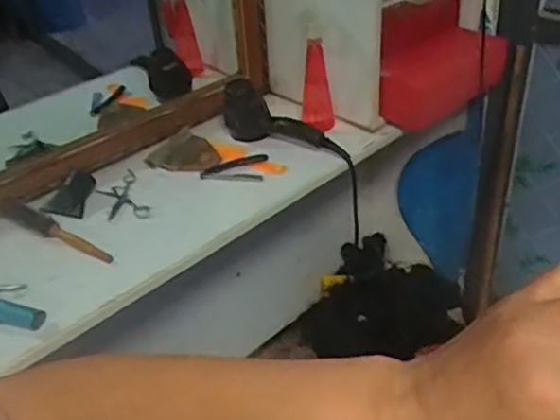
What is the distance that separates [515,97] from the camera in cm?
145.3

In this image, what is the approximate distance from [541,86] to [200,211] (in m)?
0.850

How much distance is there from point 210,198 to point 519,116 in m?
0.802

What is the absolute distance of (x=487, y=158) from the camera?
1571 millimetres

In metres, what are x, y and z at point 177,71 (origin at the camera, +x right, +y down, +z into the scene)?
(-0.216, -0.293, 1.351)

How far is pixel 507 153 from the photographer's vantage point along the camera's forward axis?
5.040 ft

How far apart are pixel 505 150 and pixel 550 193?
159 millimetres

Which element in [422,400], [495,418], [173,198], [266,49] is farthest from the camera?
[266,49]

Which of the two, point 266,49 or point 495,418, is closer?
point 495,418

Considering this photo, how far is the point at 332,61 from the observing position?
1244 millimetres

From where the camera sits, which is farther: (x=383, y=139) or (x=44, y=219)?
(x=383, y=139)

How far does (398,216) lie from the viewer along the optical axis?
1.908m

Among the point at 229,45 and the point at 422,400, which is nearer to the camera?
the point at 422,400

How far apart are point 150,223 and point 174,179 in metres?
0.126

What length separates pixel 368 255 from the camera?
1.981m

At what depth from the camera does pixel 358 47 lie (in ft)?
4.070

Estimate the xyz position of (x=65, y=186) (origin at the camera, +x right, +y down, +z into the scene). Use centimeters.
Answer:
(-36.5, -4.0, 110.1)

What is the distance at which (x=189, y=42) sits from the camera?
1712 millimetres

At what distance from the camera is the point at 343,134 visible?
1278 mm

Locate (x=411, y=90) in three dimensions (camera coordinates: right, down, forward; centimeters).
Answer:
(27.3, -24.9, 130.7)

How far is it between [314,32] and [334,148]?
0.875 ft

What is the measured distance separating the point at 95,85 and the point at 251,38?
1.213ft

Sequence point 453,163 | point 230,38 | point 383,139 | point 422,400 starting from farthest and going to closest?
point 453,163 > point 230,38 > point 383,139 > point 422,400
